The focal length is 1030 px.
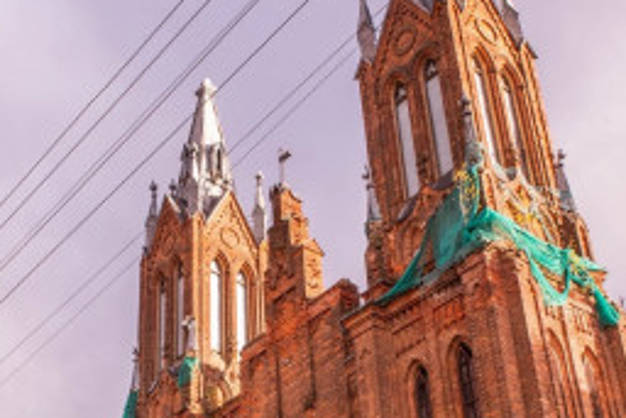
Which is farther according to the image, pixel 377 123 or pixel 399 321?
pixel 377 123

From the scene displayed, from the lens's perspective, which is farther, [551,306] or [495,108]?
[495,108]

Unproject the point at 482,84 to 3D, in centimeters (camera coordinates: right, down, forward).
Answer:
(474, -346, 3023)

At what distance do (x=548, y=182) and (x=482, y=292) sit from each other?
7.40 m

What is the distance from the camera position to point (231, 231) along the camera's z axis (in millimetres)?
37602

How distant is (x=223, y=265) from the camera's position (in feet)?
120

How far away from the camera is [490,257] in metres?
23.2

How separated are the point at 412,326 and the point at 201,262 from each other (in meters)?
12.5

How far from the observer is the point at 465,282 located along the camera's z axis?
23.5 metres

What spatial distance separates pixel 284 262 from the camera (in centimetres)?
2976

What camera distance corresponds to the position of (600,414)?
23.6 meters

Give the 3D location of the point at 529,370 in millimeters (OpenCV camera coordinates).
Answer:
(4488, 3382, 21775)

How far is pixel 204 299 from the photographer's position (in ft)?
114

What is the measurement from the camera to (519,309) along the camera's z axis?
888 inches

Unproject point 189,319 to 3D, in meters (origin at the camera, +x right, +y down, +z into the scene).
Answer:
(-4.08, 3.63, 33.72)

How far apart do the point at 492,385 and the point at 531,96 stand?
11.9 m

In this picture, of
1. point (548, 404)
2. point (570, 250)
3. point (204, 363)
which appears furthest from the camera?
point (204, 363)

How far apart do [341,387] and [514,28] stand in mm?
13219

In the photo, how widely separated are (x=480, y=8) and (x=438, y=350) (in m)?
12.5

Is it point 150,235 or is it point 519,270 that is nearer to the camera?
point 519,270

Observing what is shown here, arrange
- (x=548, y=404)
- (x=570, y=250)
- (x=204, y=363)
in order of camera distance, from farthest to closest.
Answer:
(x=204, y=363), (x=570, y=250), (x=548, y=404)

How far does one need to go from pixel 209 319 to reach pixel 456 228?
11.8m

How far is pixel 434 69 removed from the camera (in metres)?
30.6
